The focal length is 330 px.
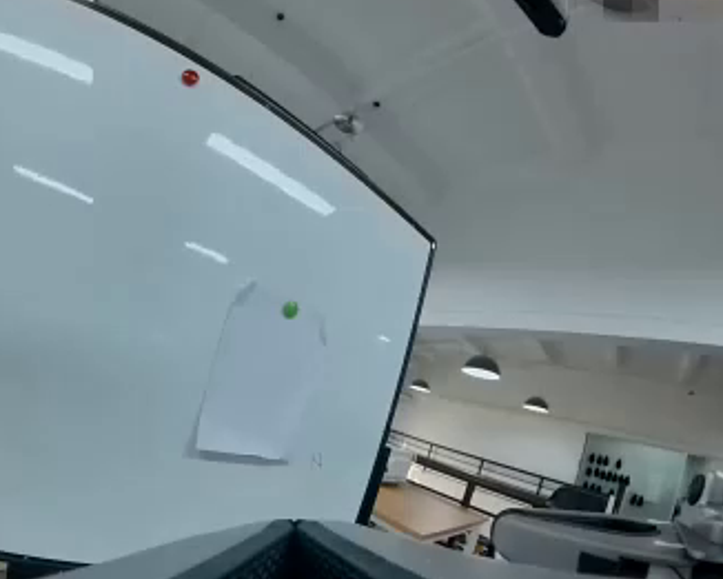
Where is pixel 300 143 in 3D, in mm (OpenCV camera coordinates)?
(-112, -291, 644)

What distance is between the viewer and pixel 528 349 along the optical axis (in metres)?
5.086

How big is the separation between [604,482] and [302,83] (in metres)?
7.635

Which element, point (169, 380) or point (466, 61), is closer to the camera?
point (169, 380)

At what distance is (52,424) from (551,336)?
2986 millimetres

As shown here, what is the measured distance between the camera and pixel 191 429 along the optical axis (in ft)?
1.463

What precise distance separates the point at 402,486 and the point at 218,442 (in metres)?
2.137

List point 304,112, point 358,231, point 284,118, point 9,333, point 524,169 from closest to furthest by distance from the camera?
point 9,333 → point 284,118 → point 358,231 → point 304,112 → point 524,169

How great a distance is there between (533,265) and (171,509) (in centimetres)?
317.0

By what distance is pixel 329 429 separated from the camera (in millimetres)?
643

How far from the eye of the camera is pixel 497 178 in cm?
331.2

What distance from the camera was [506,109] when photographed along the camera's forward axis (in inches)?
103.41

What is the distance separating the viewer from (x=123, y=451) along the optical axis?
1.206ft

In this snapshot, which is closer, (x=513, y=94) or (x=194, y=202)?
(x=194, y=202)

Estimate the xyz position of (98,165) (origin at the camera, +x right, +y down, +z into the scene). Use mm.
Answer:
(-361, -195, 387)

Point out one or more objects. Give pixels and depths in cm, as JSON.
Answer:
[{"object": "green magnet", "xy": [287, 309], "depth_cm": 59.4}]

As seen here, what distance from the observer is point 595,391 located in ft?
16.591

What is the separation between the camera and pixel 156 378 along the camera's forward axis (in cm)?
42.0
